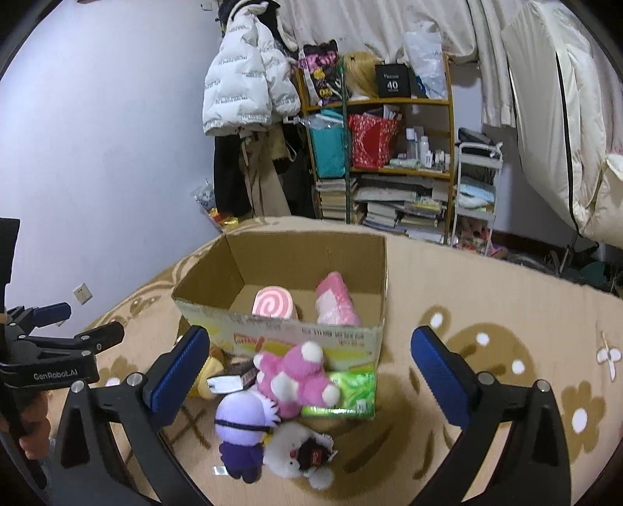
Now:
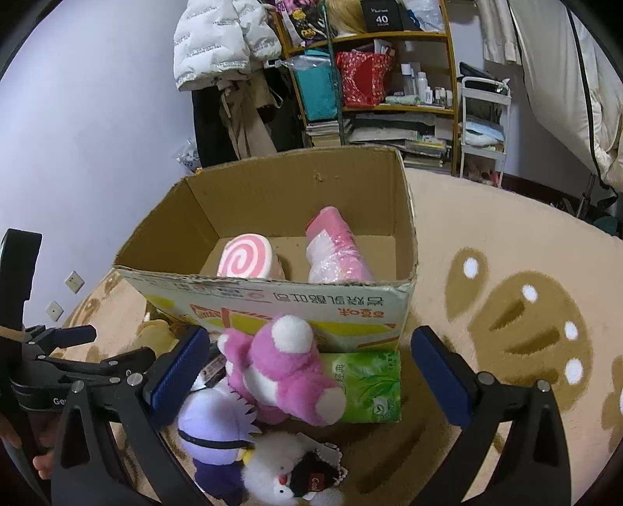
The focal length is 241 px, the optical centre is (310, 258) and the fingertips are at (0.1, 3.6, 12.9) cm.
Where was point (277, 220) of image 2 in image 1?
[295, 277]
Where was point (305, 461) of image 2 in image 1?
[308, 443]
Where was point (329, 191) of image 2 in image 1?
[336, 261]
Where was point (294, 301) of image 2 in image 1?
[313, 334]
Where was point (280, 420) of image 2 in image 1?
[295, 413]
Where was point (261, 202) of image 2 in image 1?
[284, 263]
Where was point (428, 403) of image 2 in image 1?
[396, 410]
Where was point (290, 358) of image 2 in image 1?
[310, 365]
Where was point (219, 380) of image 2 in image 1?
[251, 385]
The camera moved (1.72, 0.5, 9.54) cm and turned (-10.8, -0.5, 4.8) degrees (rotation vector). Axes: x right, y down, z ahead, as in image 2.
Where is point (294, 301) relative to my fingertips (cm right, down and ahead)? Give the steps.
In image 1: (313, 334)
Lens distortion: small
Corrected for the turn = (313, 334) rotated by (10.8, 0.5, -4.8) degrees = (319, 286)
Shift in x = 319 - 294 = 25 px
Pixels from centre = 319 - 310 = 9 px
Depth = (focal length * move right - pixels from centre * move ahead) / shift = (241 * 1.72 - 9 * 9.54) / 25 = (414.52 - 85.86) / 25 = 328.66 / 25 = 13.1 cm
Right of the camera = (x - centre x) * depth / focal length = (294 - 310) * 13.1 / 241 = -0.9 cm
Down from the camera = (y - centre y) * depth / focal length = (301 - 258) * 13.1 / 241 = 2.3 cm
Offset = (right, down, depth) - fingertips = (-0.9, 2.3, 13.1) - (0.1, 3.6, 12.9) = (-1.0, -1.3, 0.2) cm
Would the fingertips close on that exact spot? maybe
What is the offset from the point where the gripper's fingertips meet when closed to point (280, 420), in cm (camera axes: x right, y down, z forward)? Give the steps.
In image 1: (295, 413)
Lens distortion: too large to triangulate
Estimated depth ≈ 14.5 cm
Right of the camera ≈ -2.2 cm
Down from the camera ≈ 11.8 cm
Offset = (right, down, depth) - fingertips = (-2.2, 11.8, 14.5) - (0.1, 3.6, 12.9) = (-2.3, 8.2, 1.6) cm
Would the fingertips close on that exact spot? no
